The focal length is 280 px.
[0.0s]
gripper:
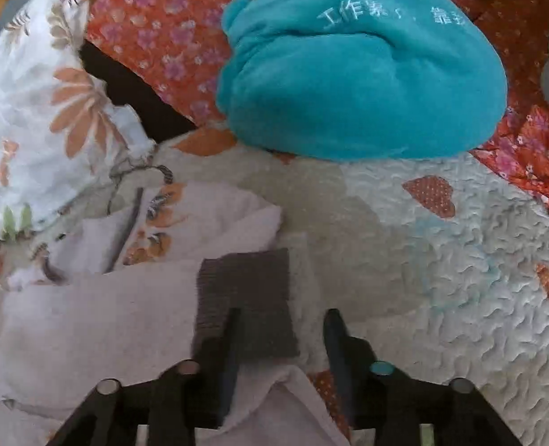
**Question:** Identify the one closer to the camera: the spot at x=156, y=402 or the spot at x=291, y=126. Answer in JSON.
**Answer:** {"answer": "spot at x=156, y=402"}

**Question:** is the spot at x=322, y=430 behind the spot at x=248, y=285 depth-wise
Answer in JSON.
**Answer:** {"answer": false}

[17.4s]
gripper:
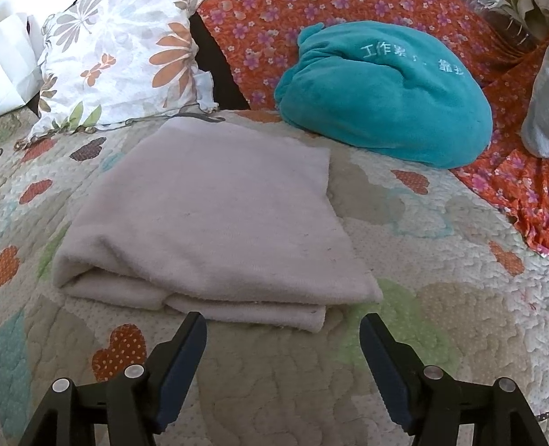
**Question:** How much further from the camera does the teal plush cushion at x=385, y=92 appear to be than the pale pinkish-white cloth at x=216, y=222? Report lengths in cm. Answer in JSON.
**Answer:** {"answer_cm": 15.2}

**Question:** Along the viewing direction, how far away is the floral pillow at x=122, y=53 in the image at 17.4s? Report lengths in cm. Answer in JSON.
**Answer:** {"answer_cm": 39.0}

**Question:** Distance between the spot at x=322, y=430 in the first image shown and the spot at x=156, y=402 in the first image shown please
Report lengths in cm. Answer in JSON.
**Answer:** {"answer_cm": 11.9}

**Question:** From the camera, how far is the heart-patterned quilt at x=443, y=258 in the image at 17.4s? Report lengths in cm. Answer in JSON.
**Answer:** {"answer_cm": 23.0}

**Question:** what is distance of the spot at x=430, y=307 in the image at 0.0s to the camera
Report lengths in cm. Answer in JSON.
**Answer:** {"answer_cm": 17.9}

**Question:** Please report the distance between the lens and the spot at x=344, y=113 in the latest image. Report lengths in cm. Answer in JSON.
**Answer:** {"answer_cm": 36.0}

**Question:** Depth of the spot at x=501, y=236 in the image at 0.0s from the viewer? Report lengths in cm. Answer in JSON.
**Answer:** {"answer_cm": 20.3}

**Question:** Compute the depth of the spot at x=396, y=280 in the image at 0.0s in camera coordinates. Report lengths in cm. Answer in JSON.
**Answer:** {"answer_cm": 19.9}

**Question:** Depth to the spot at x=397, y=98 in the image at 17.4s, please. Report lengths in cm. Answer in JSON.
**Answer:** {"answer_cm": 33.4}

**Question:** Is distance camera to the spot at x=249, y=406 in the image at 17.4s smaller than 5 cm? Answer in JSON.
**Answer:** {"answer": false}

